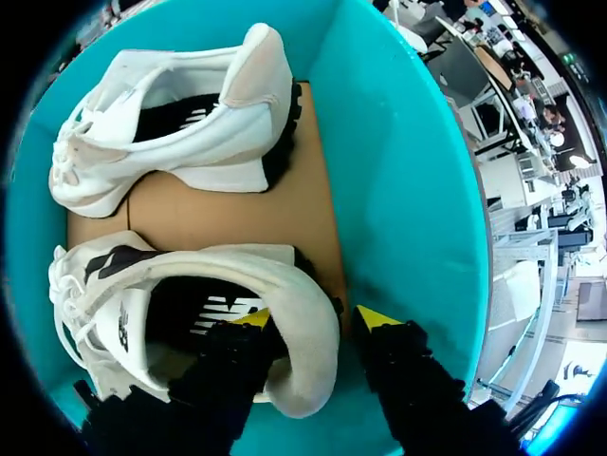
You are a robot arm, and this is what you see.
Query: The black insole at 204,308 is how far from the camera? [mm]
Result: 112 mm
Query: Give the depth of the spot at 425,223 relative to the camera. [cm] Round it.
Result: 8 cm
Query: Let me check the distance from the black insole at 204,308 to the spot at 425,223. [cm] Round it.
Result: 14 cm
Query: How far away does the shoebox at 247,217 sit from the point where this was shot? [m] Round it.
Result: 0.16 m
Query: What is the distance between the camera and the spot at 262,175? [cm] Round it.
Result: 15 cm
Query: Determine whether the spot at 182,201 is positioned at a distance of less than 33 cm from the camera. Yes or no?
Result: yes
